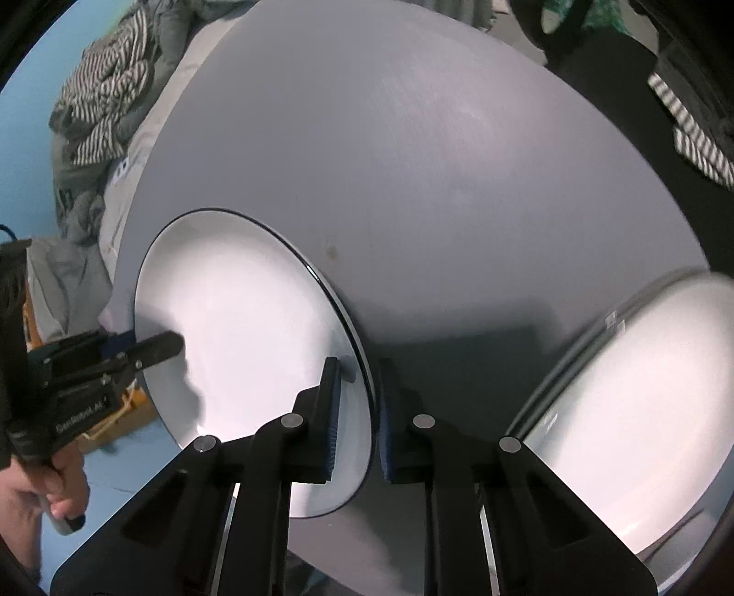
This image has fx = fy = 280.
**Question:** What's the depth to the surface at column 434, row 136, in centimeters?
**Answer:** It's 9.6 centimeters away.

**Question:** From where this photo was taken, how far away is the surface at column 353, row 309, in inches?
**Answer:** Depth: 4.7 inches.

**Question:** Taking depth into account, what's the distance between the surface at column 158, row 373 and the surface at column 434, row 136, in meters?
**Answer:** About 0.199 meters apart.

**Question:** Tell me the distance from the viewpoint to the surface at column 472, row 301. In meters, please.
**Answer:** Depth: 0.102 meters.

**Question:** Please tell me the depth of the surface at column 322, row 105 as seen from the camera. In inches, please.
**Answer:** I'd say 4.3 inches.

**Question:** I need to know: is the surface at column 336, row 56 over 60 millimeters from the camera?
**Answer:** Yes.

